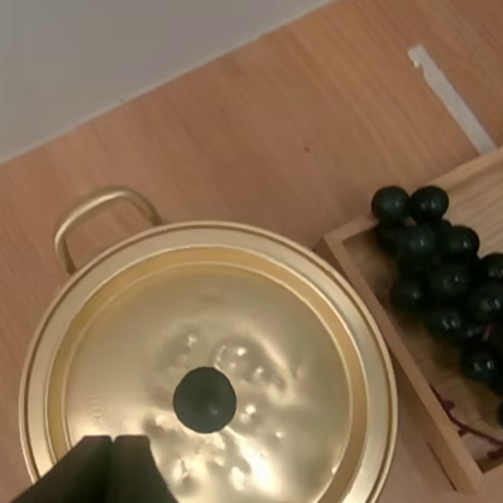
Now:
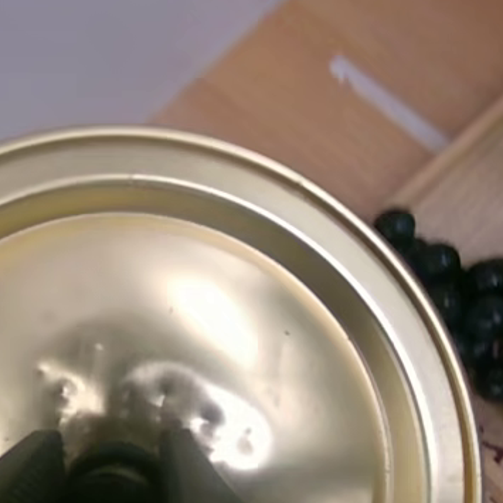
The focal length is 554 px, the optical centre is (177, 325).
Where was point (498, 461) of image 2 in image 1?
[460, 434]
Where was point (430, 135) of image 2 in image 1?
[481, 136]
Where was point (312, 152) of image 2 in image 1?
[371, 123]
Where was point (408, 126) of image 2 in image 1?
[464, 124]
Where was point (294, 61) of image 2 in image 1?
[377, 36]
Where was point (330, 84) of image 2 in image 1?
[405, 67]
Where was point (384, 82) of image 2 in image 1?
[454, 78]
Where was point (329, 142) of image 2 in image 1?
[388, 118]
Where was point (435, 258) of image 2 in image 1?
[458, 240]
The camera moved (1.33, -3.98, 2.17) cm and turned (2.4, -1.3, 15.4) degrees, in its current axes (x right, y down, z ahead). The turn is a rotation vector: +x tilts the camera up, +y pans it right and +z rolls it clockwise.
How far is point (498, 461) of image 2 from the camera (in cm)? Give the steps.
In image 1: (460, 434)
Lens distortion: small
With the camera's turn undone = (460, 434) rotated by (-2.4, 1.3, -15.4) degrees = (500, 377)
Shift in y = 377 - 461 = -84 px
Pixels from centre = 377 - 325 = 52 px
Depth = (focal length × move down - pixels from centre × move ahead) / shift = (554 × (-3.98) - 52 × 2.17) / (-84) = (-2204.92 - 112.84) / (-84) = -2317.76 / (-84) = 27.6 cm
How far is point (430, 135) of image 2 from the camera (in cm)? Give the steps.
In image 1: (481, 136)
Lens distortion: small
With the camera's turn undone = (481, 136) rotated by (-2.4, 1.3, -15.4) degrees = (434, 85)
Shift in y = 85 - 135 = -50 px
Pixels from centre = 85 - 325 = -240 px
Depth = (focal length × move down - pixels from centre × move ahead) / shift = (554 × (-3.98) - (-240) × 2.17) / (-50) = (-2204.92 - (-520.8)) / (-50) = -1684.12 / (-50) = 33.7 cm
